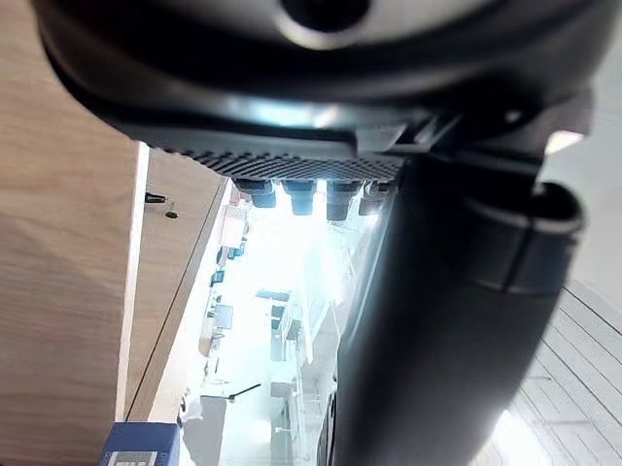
how about pixel (101, 320), is it farther than 10 centimetres from the camera
Yes.
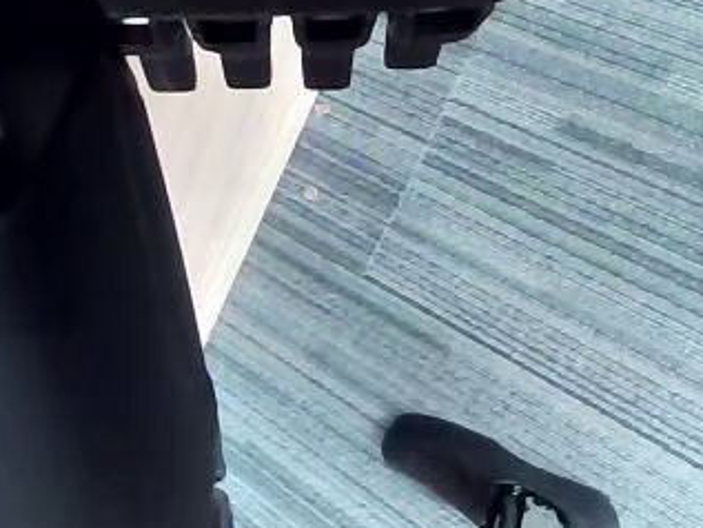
how about pixel (626, 89), is it farther than 70 centimetres from the camera
No.
